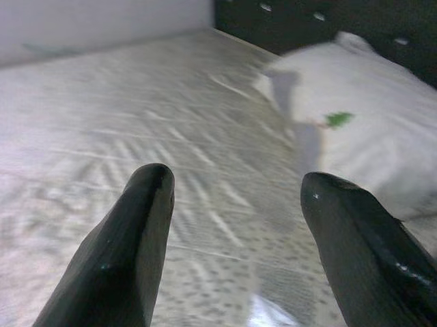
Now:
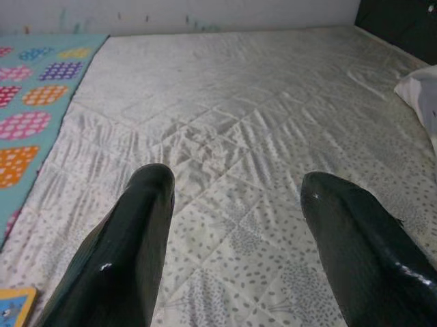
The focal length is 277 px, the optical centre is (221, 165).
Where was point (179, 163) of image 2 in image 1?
[29, 235]
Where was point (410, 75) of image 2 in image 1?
[261, 72]
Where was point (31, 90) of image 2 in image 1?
out of view
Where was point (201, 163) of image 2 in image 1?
[58, 227]
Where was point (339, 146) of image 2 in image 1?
[209, 159]
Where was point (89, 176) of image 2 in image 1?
out of view
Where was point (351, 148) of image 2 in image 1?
[221, 158]
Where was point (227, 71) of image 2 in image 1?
[84, 100]
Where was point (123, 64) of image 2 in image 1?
out of view
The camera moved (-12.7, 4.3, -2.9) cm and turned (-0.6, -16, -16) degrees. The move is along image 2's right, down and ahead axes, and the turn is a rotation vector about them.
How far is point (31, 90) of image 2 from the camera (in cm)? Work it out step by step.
Match in image 1: out of view, so can't triangulate
Depth by eye ≈ 85.8 cm
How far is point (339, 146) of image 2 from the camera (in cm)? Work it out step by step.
Match in image 1: (209, 159)
Lens distortion: small
With the camera's turn undone = (209, 159) rotated by (0.6, 16, 16) degrees = (289, 164)
Shift in x = 289 - 339 = -50 px
Pixels from centre = 289 - 221 = 68 px
Depth = (focal length * move right - pixels from centre * move ahead) / shift = (277 * (-12.7) - 68 * (-2.9)) / (-50) = (-3517.9 - (-197.2)) / (-50) = -3320.7 / (-50) = 66.4 cm
